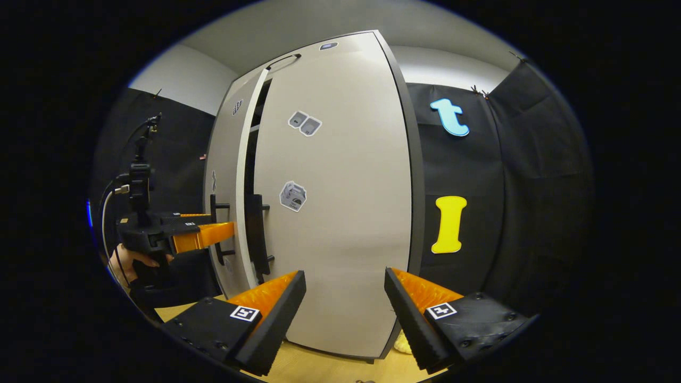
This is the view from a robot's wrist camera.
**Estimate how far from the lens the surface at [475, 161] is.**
61.3 centimeters

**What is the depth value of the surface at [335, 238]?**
22.0 centimeters

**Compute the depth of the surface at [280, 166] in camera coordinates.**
25.0 centimeters

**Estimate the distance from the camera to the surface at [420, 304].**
7.4 centimeters

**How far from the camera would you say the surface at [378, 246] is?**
20.3 centimeters

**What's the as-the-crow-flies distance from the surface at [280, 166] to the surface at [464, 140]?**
83.0 centimeters

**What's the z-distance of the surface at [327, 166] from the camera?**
22.6 centimeters

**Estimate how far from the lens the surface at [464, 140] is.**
62.9 centimeters

